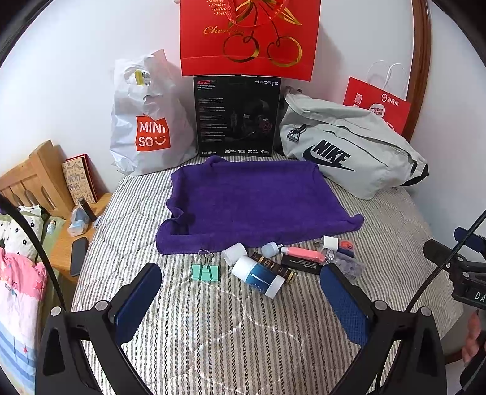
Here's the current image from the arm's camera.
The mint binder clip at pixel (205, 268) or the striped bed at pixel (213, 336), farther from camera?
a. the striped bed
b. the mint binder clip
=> b. the mint binder clip
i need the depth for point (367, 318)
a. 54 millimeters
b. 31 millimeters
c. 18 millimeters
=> a. 54 millimeters
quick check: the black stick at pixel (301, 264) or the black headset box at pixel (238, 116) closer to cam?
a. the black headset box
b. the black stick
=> b. the black stick
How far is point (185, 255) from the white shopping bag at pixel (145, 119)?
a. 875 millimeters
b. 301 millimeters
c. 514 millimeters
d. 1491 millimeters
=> b. 301 millimeters
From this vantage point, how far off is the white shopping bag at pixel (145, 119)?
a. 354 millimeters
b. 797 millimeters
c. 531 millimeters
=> a. 354 millimeters
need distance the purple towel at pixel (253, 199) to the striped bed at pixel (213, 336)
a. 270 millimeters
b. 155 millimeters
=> a. 270 millimeters
